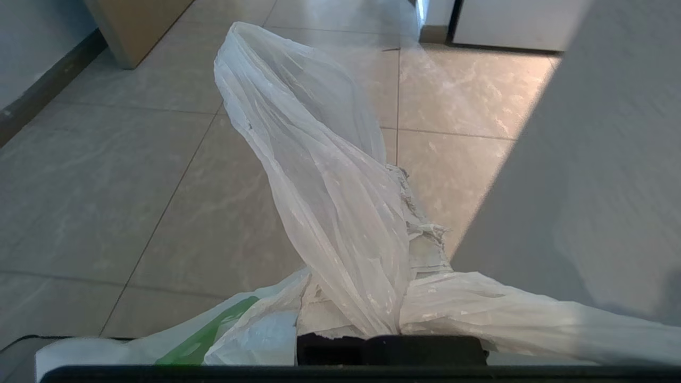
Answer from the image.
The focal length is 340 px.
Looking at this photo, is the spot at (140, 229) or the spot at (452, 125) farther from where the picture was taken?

The spot at (452, 125).

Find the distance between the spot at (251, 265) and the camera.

818 millimeters.

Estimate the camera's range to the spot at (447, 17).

1392 millimeters.

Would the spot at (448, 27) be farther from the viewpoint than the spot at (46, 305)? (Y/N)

Y.

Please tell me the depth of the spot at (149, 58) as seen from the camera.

1369 millimeters.

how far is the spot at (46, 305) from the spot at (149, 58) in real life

1005 millimeters.

